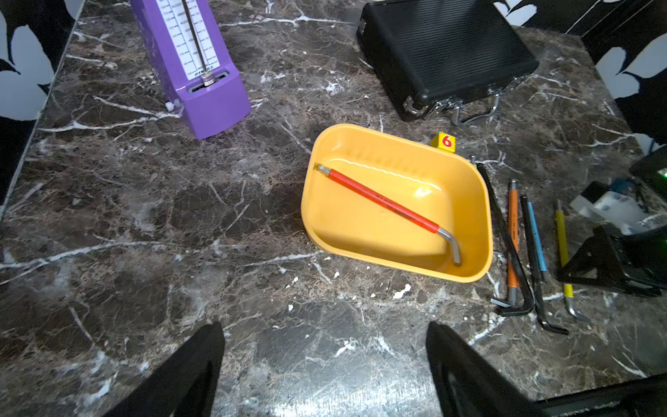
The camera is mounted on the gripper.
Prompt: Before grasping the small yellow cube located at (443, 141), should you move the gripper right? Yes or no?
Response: yes

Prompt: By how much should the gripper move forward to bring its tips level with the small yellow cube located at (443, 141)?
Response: 31.2 cm

